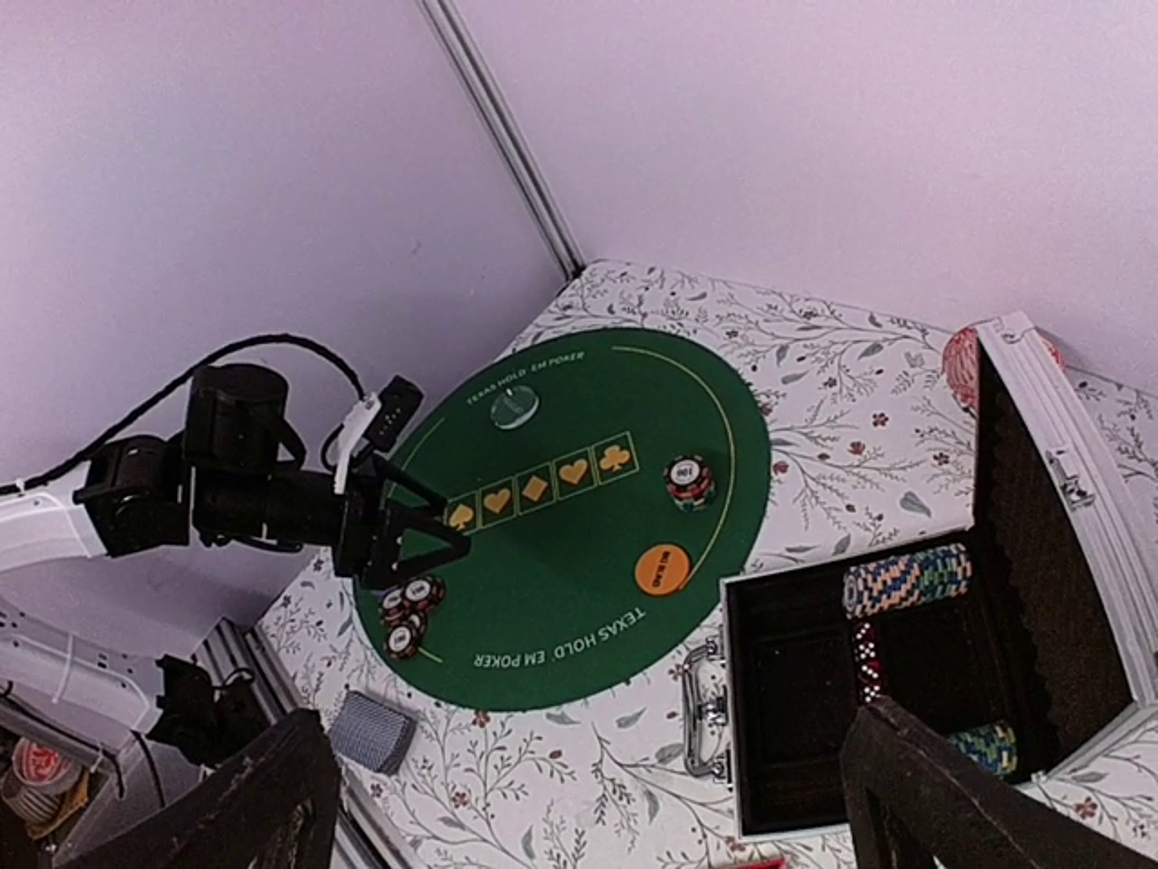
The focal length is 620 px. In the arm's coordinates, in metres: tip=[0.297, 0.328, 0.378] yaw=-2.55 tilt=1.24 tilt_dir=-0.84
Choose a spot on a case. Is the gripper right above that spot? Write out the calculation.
Case: at (1043, 652)
Where the gripper would land: (791, 855)
Gap right in the picture ≈ 0.187 m
Gap up in the picture ≈ 0.077 m
Picture right, in the arm's axes = (cos(yaw), sin(yaw)) = (cos(-2.55), sin(-2.55)) = (-0.830, -0.558)
Picture up, in the arm's axes = (-sin(yaw), cos(yaw)) = (0.558, -0.830)
Move = gap right · picture right + gap up · picture up = 0.187 · (-0.830, -0.558) + 0.077 · (0.558, -0.830) = (-0.112, -0.168) m
Target = tip + move = (0.297, 0.328) + (-0.112, -0.168) = (0.185, 0.160) m
Length of the move = √((-0.112)² + (-0.168)²) = 0.202 m
Lined up (within 0.02 m)? 0.202 ≥ 0.02, so no
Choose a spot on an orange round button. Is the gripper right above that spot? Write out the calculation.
Orange round button: at (664, 565)
Where the gripper would land: (791, 855)
Gap right in the picture ≈ -0.069 m
Gap up in the picture ≈ 0.257 m
Picture right, in the arm's axes = (cos(yaw), sin(yaw)) = (cos(-2.55), sin(-2.55)) = (-0.830, -0.558)
Picture up, in the arm's axes = (-sin(yaw), cos(yaw)) = (0.558, -0.830)
Move = gap right · picture right + gap up · picture up = -0.069 · (-0.830, -0.558) + 0.257 · (0.558, -0.830) = (0.201, -0.175) m
Target = tip + move = (0.297, 0.328) + (0.201, -0.175) = (0.498, 0.153) m
Length of the move = √(0.201² + (-0.175)²) = 0.267 m
Lined up (within 0.02 m)? 0.267 ≥ 0.02, so no
